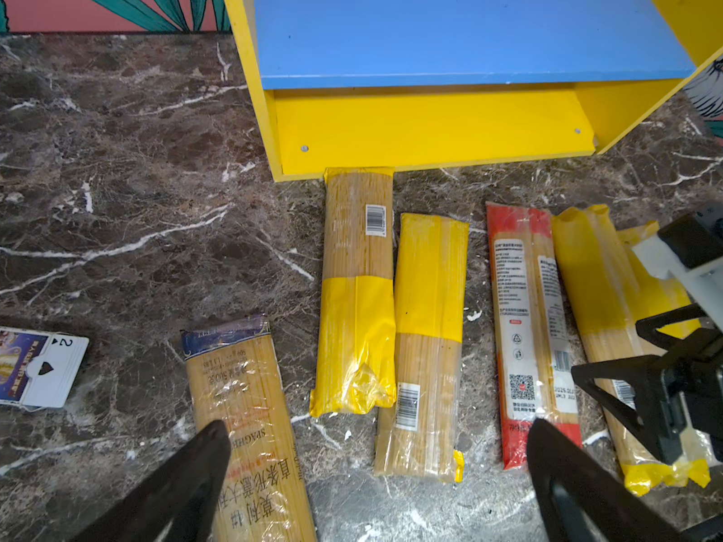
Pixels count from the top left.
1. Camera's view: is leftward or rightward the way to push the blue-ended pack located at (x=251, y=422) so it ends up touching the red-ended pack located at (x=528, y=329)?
rightward
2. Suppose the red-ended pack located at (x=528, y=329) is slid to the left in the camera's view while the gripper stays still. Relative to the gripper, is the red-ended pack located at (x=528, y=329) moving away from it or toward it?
toward it
